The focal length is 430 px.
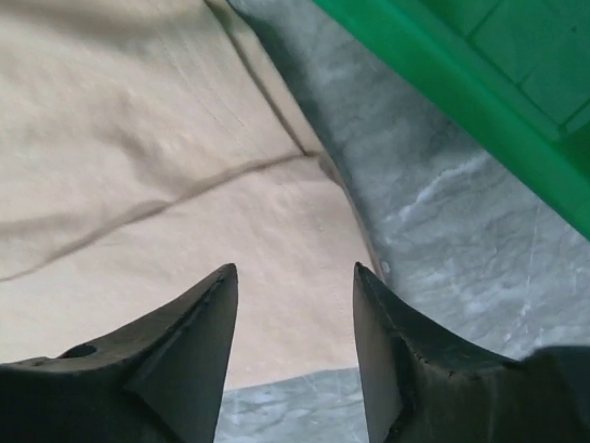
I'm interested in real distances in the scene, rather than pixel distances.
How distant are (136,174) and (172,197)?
0.062 ft

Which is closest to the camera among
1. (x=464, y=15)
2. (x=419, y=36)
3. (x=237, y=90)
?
(x=419, y=36)

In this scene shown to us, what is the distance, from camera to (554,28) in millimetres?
152

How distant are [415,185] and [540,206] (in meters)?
0.057

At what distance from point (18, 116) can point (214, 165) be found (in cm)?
8.9

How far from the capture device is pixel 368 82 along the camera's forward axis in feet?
0.553

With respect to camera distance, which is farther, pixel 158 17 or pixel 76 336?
pixel 76 336

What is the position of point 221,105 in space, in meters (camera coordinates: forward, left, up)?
(0.179, 0.031, 0.049)

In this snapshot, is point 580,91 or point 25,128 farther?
point 25,128

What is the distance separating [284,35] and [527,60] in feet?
0.306

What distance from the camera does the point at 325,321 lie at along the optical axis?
230 millimetres

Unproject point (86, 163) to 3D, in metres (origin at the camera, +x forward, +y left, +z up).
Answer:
(0.199, 0.096, 0.027)

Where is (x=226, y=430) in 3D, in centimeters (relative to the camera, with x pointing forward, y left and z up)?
(28.4, 4.6, -14.0)

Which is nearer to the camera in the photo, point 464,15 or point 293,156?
point 464,15

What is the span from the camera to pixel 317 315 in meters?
0.228

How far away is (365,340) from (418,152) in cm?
9.7

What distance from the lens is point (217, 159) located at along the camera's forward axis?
7.52 inches

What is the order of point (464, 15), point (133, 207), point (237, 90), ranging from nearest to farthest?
point (464, 15) < point (237, 90) < point (133, 207)

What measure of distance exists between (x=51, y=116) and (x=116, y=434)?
6.69 inches

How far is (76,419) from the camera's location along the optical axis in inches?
2.12

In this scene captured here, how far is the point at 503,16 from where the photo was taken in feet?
0.498

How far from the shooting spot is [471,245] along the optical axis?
19.9 centimetres

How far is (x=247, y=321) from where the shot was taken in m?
0.235
